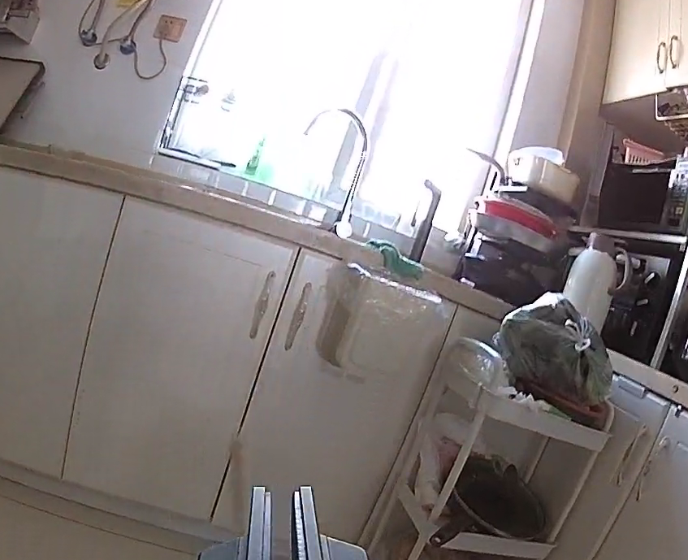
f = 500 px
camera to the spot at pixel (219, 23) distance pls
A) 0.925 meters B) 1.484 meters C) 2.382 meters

B

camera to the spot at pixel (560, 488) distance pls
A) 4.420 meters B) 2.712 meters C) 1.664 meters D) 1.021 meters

D

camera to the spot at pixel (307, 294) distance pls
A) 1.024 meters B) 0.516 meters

A

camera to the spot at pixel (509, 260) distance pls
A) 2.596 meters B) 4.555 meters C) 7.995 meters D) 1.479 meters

D

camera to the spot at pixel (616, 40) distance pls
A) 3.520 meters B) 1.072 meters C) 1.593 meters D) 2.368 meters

C

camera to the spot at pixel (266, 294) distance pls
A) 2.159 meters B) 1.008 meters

B

